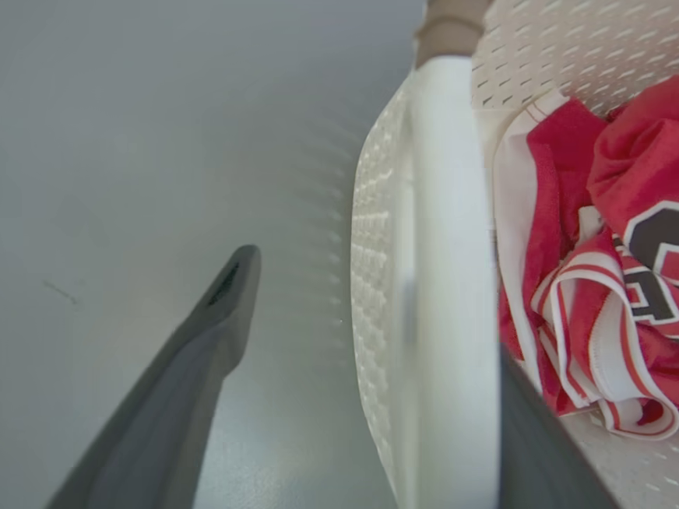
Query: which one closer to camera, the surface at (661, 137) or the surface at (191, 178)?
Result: The surface at (661, 137)
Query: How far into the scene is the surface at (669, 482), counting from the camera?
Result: 17.7 cm
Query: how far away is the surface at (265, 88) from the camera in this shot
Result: 20.7 cm
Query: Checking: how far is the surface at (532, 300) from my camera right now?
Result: 19.0 cm
